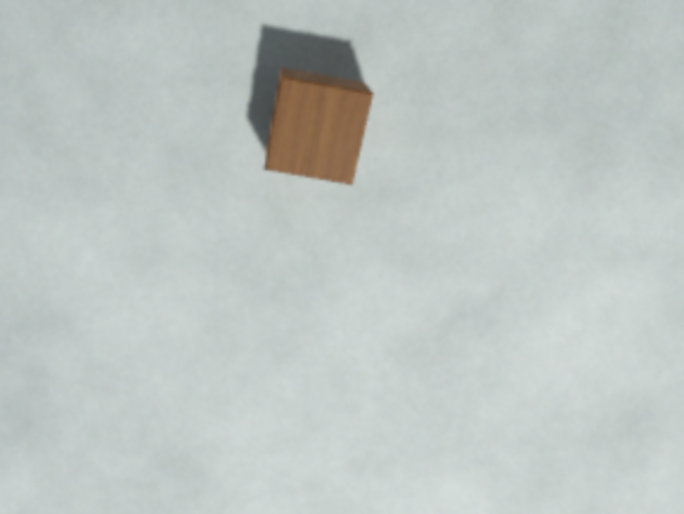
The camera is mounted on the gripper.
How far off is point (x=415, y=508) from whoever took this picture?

0.411 meters

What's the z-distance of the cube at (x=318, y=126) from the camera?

0.313 meters

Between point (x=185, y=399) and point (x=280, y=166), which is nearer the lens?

Point (x=280, y=166)

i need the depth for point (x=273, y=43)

0.336 meters

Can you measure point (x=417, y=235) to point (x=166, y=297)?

0.117 meters

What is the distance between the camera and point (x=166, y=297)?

0.365 meters

